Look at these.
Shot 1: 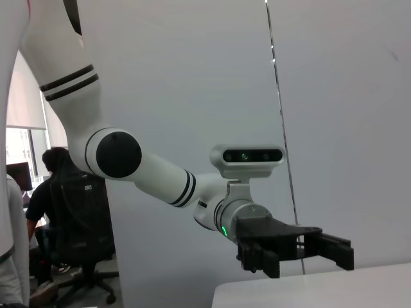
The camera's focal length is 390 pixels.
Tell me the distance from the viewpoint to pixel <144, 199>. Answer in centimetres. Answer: 72.8
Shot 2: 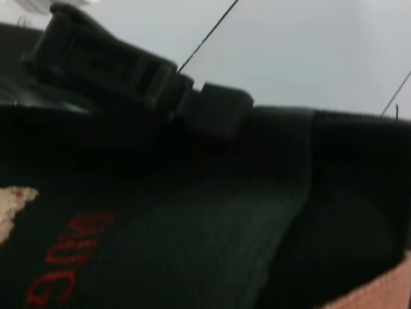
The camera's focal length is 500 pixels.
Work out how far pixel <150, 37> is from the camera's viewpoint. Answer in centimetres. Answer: 74.3
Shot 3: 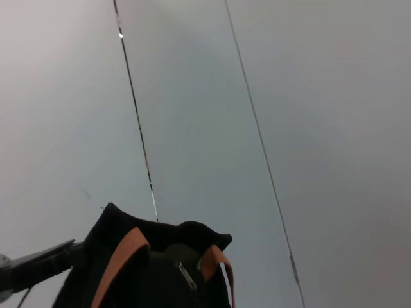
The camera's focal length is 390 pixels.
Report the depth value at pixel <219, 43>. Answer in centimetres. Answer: 72.1
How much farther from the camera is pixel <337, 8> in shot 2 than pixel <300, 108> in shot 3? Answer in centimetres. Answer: 16.4
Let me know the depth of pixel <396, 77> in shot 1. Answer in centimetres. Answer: 68.8
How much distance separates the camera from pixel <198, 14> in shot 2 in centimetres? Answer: 78.8
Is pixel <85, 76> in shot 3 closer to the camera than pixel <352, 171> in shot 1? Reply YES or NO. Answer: NO
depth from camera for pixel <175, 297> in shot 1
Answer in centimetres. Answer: 73.3
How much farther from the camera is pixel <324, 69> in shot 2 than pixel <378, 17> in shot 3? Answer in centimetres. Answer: 18.6
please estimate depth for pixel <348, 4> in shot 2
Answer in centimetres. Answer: 75.5
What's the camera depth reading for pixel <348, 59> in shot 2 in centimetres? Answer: 69.5
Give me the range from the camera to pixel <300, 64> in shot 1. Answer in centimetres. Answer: 69.7
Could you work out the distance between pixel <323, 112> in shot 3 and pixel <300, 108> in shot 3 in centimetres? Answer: 3.9
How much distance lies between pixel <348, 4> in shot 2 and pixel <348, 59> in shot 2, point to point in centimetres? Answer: 11.2
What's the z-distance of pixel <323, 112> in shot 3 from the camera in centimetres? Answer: 56.4
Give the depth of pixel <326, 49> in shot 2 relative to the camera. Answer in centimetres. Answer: 71.9
